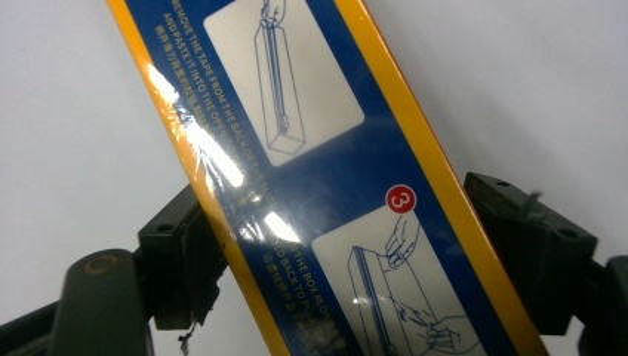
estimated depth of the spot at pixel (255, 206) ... 7.5 cm
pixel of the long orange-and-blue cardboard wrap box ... (319, 178)
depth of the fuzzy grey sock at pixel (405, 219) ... no fuzzy grey sock in view
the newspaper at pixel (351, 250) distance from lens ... no newspaper in view
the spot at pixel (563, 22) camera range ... 13.0 cm
